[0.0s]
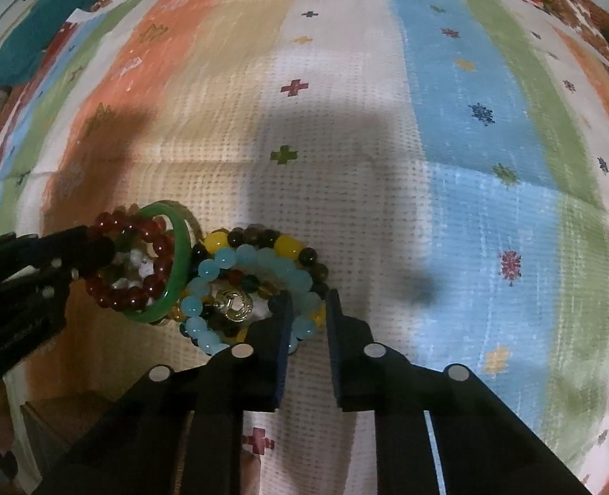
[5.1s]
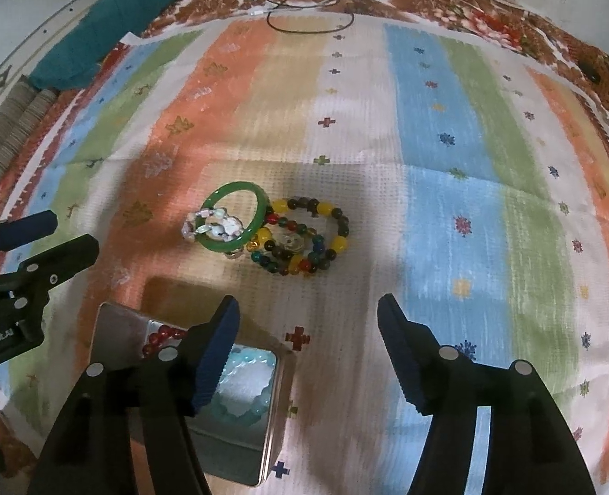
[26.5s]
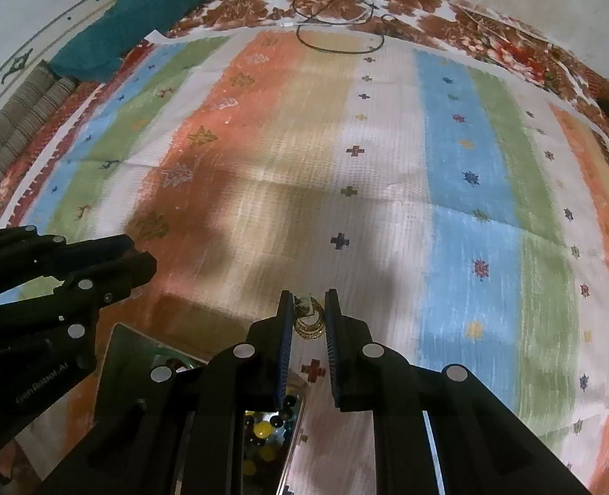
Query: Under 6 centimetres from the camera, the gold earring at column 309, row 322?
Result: No
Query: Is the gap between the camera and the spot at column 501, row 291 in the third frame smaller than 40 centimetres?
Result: Yes
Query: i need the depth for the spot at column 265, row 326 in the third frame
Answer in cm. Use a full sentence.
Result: The camera is 9.6 centimetres from the spot at column 265, row 326 in the third frame.
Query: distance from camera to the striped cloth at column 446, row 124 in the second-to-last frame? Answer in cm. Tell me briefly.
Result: It's roughly 27.2 centimetres from the lens.
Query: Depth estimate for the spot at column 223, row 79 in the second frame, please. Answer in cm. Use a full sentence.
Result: The camera is 32.7 centimetres from the spot at column 223, row 79 in the second frame.
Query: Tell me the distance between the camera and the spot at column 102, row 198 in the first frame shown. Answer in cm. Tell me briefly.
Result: Looks like 15.9 centimetres.
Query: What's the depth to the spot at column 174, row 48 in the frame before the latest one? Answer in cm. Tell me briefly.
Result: Approximately 39.8 centimetres.
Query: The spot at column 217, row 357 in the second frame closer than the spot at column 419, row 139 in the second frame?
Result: Yes
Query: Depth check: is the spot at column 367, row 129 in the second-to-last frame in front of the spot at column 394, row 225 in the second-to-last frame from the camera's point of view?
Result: No
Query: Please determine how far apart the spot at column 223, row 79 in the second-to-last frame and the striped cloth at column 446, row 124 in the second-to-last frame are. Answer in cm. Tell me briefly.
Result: That's roughly 31.3 centimetres.
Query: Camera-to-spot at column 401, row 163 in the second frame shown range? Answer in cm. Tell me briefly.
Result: Roughly 24.9 centimetres from the viewpoint.
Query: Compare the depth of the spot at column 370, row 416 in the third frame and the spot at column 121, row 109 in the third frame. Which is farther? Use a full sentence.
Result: My answer is the spot at column 121, row 109 in the third frame.
